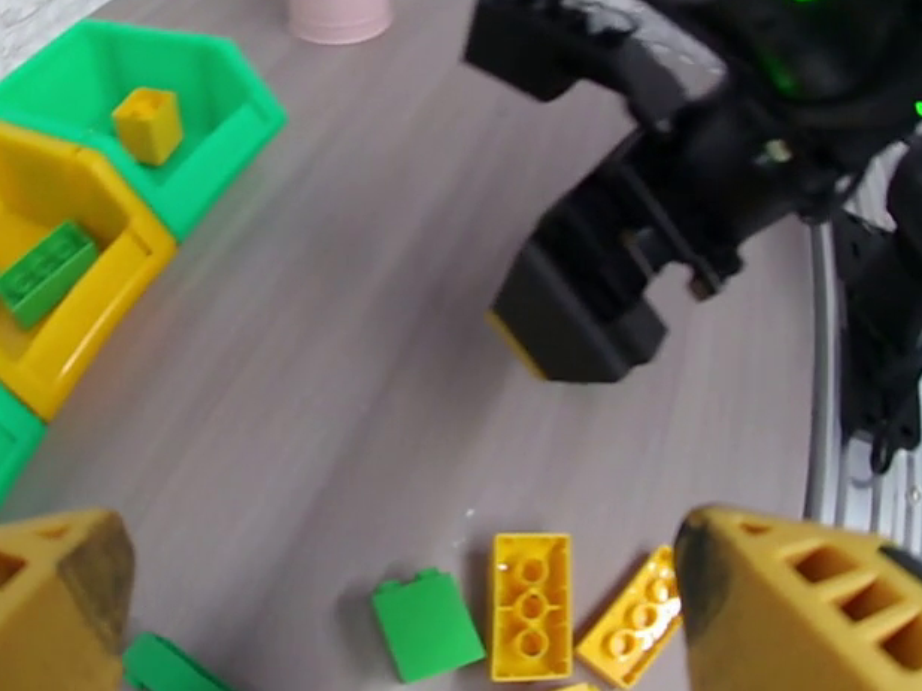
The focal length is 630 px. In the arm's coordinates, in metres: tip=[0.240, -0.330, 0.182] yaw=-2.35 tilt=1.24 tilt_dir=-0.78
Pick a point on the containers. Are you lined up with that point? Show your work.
Containers: at (79, 332)
Going straight down, the gripper lands at: (389, 651)
Error right in the picture: about -0.150 m
Error up in the picture: about 0.133 m
Picture right, in the arm's axes = (cos(yaw), sin(yaw)) = (cos(-2.35), sin(-2.35)) = (-0.703, -0.711)
Picture up, in the arm's axes = (-sin(yaw), cos(yaw)) = (0.711, -0.703)
Move = error right * picture right + error up * picture up = -0.150 * (-0.703, -0.711) + 0.133 * (0.711, -0.703) = (0.200, 0.013) m
Target = tip + move = (0.240, -0.330) + (0.200, 0.013) = (0.440, -0.317) m
Length of the move = sqrt(0.200^2 + 0.013^2) = 0.200 m
Lined up (within 0.02 m)? 0.200 >= 0.02, so no
